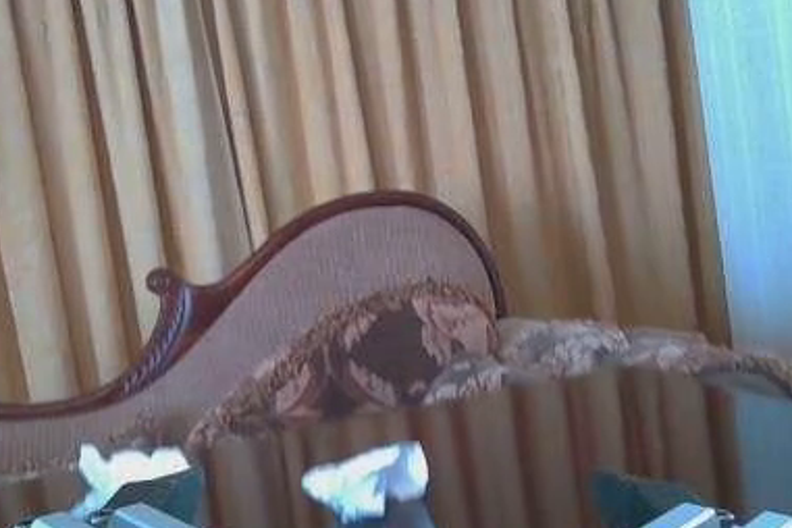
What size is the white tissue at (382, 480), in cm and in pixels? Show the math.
Real span ≈ 7.3 cm
Opposite edges: (318, 500), (427, 467)
Span in the image = √((427 − 318)² + (500 − 467)²) = 114 px
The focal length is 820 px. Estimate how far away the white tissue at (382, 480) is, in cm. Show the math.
Depth = focal length × real span / span in the image = 820 × 7.3 / 114 = 52.5 cm
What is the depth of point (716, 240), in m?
2.684
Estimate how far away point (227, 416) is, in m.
1.647
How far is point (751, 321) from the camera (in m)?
2.198
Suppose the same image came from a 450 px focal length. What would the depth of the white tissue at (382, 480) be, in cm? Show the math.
Depth = focal length × real span / span in the image = 450 × 7.3 / 114 = 28.8 cm
